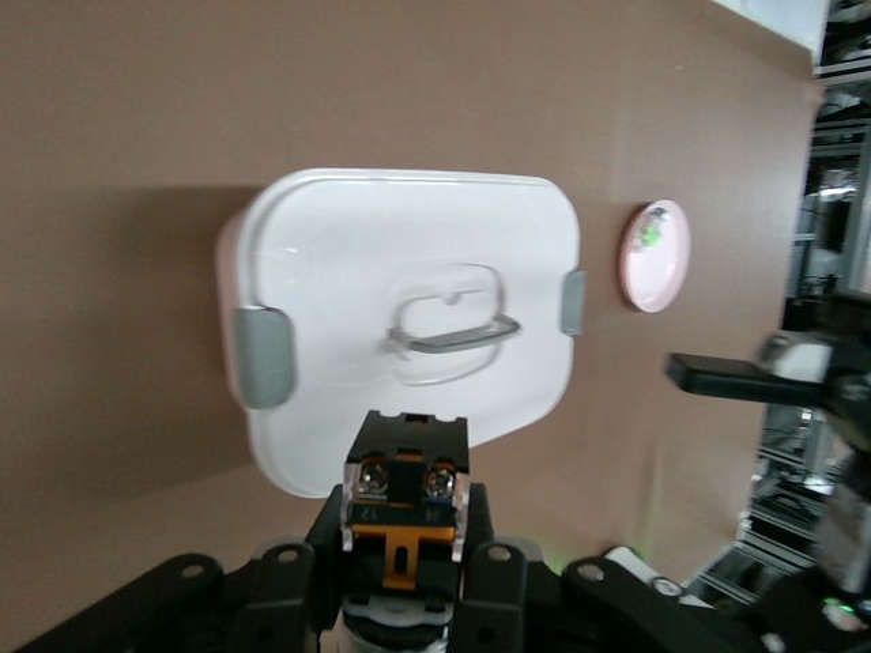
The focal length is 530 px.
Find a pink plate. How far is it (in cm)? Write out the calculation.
Location: (655, 252)
Opposite edges: (643, 311), (666, 200)
Apparent size = sqrt((666 - 643)^2 + (311 - 200)^2) = 113 px
Physical size ≈ 18.3 cm
Depth = focal length * physical size / apparent size = 530 * 18.3 / 113 = 85.8 cm
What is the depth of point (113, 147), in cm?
39.4
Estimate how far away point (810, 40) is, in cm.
112.4
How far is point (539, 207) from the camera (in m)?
0.475
